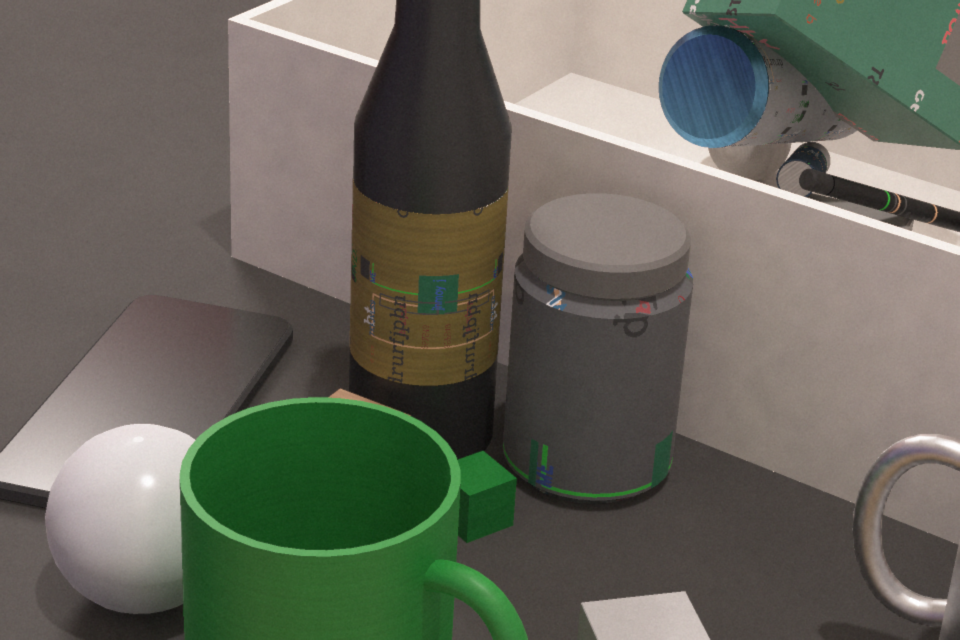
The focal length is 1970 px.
Is the point at [252, 41] set back farther from the camera than the ball at [121, 518]?

yep

Is the block at [484, 497] set back farther from the camera than the point at [347, 1]?

nope

Is the point at [369, 477] set back farther from the camera than the point at [820, 297]?

nope

Is the point at [328, 514] set back farther from the camera than the can at [740, 94]?

nope

Is the point at [907, 618] set back farther from the camera than the phone at [146, 383]?

nope

From where this photo was taken, how far away is the point at [558, 227]?

74.6 cm

